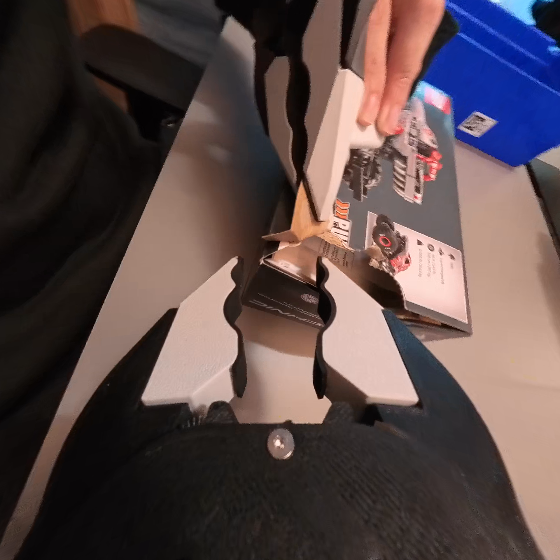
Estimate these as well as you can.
quick check: the blue bin near (497, 100) or pixel (370, 316) closer to cam?
A) the blue bin near (497, 100) B) pixel (370, 316)
B

depth of pixel (511, 451)
A) 153 millimetres B) 229 millimetres
B

Of pixel (146, 223) and pixel (75, 25), which has the smaller depth?
A) pixel (75, 25) B) pixel (146, 223)
B

What is the depth value of pixel (498, 370)?
A) 260 millimetres B) 128 millimetres C) 63 millimetres D) 31 millimetres
A

depth from camera for pixel (491, 282)
A) 166 millimetres B) 308 millimetres
B

Quick check: how far is the blue bin near (497, 100) from pixel (146, 223)?
A) 503 millimetres B) 236 millimetres C) 1073 millimetres D) 111 millimetres
A

